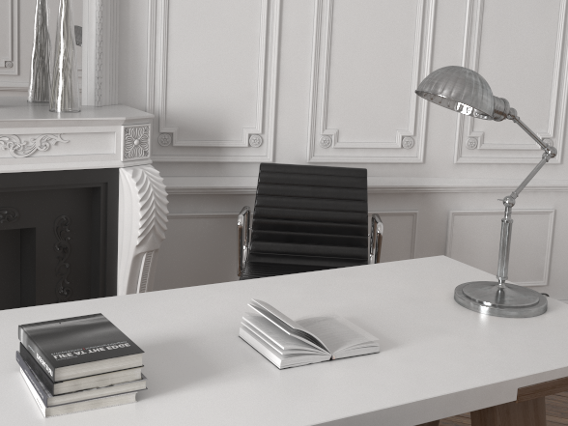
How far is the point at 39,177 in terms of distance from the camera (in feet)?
10.5

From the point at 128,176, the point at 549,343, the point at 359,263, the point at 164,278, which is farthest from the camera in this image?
the point at 164,278

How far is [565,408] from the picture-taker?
143 inches

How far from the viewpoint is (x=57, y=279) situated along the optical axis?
3.47 metres

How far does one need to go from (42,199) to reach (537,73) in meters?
2.46

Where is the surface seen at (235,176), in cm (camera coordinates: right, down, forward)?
(-23, -17, 396)

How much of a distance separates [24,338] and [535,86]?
3121 millimetres

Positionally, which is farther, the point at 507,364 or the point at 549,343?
the point at 549,343

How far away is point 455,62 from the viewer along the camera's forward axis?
4099 millimetres

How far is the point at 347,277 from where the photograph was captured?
2731 mm

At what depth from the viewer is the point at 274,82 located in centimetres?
388

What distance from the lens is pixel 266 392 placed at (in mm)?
1880

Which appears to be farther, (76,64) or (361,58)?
(361,58)

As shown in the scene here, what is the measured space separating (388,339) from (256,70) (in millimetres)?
1952

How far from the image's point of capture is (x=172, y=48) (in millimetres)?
3752

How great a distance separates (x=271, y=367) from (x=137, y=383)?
0.35 m

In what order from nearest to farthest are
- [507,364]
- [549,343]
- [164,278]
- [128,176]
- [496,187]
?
[507,364] → [549,343] → [128,176] → [164,278] → [496,187]

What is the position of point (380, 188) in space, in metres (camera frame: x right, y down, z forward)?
(0.46, -0.12, 4.12)

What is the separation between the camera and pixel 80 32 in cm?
355

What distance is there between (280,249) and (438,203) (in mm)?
951

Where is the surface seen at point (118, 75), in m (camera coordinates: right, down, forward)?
(-0.73, -0.60, 3.72)

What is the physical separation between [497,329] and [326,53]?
76.3 inches

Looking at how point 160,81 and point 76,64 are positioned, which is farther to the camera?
point 160,81
